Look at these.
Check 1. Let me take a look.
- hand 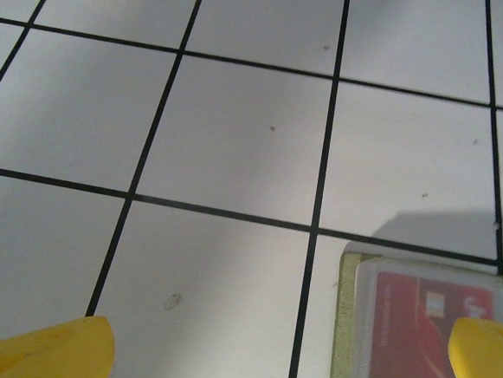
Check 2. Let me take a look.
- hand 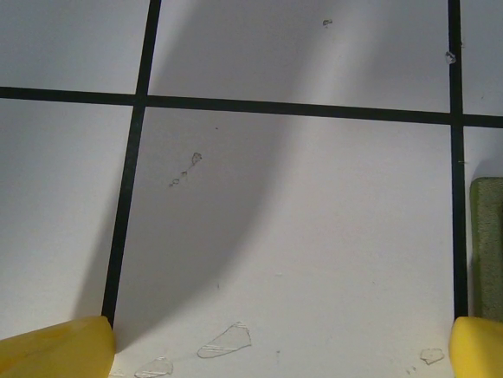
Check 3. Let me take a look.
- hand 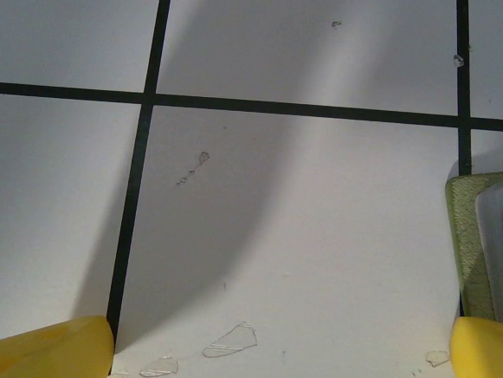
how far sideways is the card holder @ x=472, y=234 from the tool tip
0.055 metres to the right
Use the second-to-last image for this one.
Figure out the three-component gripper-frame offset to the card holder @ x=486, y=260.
0.059 metres to the right, 0.016 metres up, 0.013 metres forward
